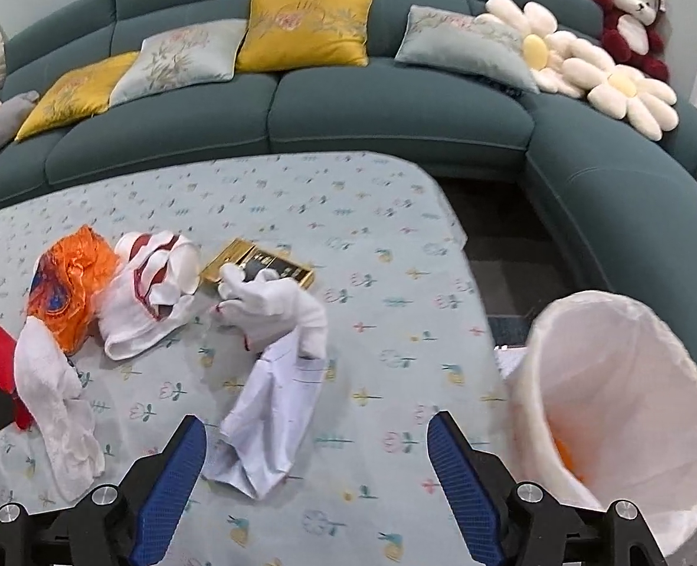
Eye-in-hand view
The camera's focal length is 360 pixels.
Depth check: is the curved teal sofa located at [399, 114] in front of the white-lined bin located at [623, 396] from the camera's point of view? no
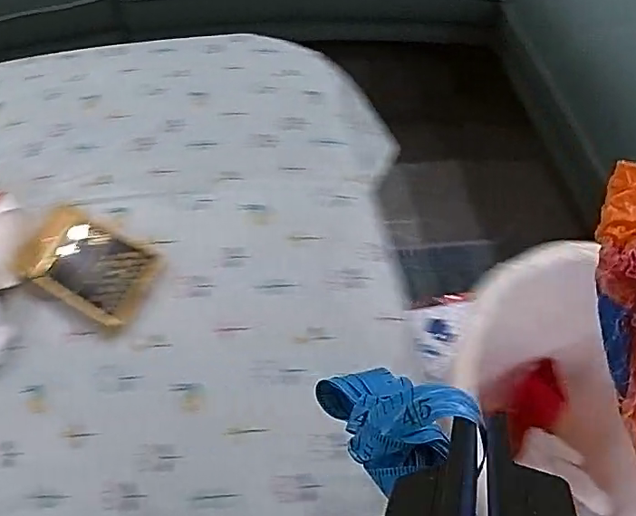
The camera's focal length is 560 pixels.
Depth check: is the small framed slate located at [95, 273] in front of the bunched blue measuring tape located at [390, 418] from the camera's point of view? no
